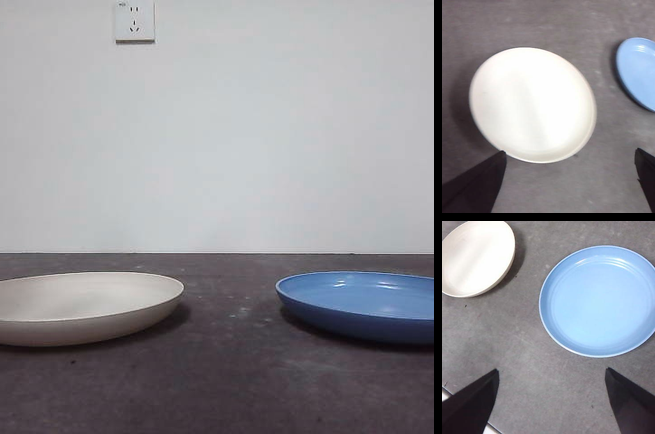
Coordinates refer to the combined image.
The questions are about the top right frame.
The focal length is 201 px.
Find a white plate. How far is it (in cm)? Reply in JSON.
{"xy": [532, 104], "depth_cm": 34.9}
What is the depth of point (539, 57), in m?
0.374
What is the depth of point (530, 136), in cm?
32.3
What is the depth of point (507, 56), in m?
0.345
